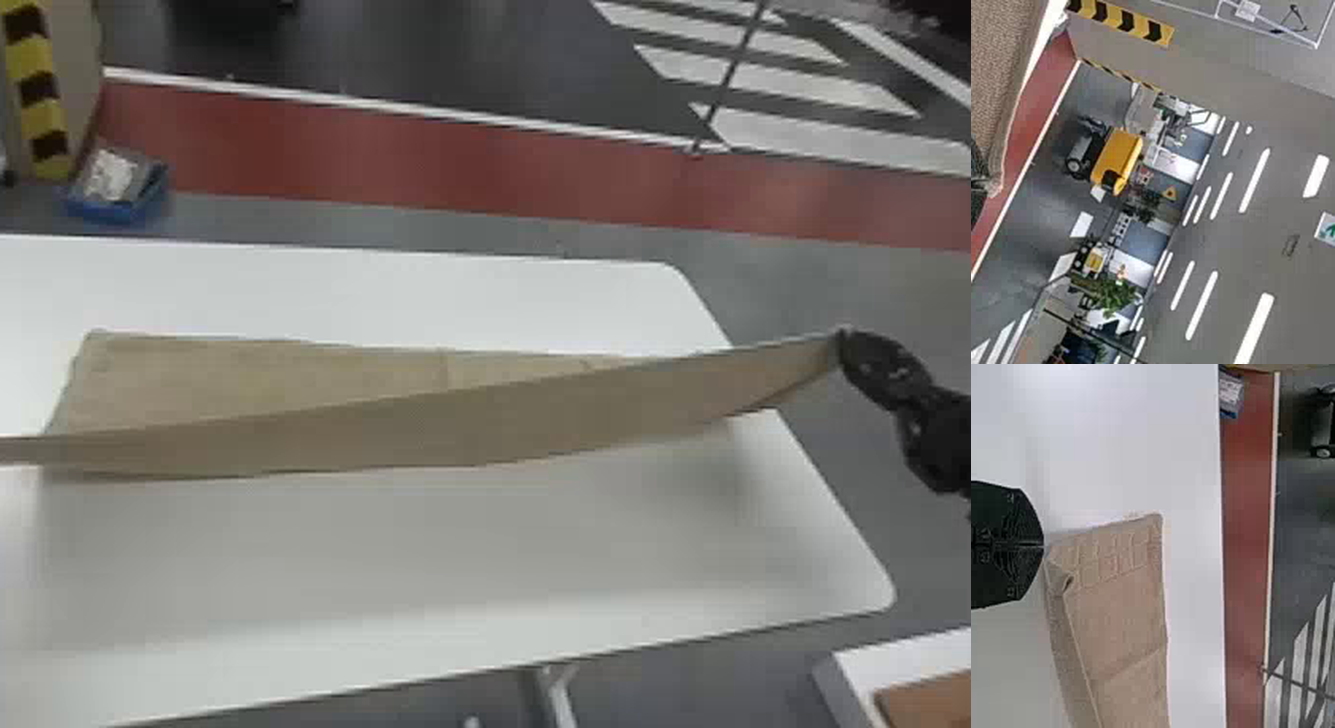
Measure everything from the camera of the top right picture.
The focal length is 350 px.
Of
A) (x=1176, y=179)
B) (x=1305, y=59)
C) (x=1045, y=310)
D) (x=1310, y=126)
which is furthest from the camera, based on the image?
(x=1176, y=179)

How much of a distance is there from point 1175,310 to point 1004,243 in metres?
5.68

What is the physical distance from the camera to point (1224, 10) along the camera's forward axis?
2.23 m

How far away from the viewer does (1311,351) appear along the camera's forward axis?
2.81 metres

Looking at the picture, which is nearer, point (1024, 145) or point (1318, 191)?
point (1024, 145)

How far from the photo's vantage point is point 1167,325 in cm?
821.7

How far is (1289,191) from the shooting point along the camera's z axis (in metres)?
4.80

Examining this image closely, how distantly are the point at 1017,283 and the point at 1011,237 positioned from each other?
4.032ft

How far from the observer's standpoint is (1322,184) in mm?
3959

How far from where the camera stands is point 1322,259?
3284 millimetres

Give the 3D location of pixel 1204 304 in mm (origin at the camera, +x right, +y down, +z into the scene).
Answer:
(845, 2108, 6108)

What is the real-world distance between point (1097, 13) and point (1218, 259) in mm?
5287

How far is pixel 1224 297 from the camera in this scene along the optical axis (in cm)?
530.3

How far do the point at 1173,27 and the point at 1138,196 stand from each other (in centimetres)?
1273.2

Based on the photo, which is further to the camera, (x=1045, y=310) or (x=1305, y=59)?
(x=1045, y=310)

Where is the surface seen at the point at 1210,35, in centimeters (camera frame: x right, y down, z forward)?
(34.1, -90.1, 219.4)

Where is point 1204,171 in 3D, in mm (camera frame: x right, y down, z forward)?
(1866, -422, 13604)

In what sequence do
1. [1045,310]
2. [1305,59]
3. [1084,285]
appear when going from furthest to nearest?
[1084,285] → [1045,310] → [1305,59]

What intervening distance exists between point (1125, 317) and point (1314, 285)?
11.79 meters

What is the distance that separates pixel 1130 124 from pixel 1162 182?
791.6 cm

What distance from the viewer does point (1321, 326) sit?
112.60 inches

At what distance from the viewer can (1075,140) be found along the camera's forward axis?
4176 mm

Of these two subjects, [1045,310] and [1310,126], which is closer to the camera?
[1310,126]
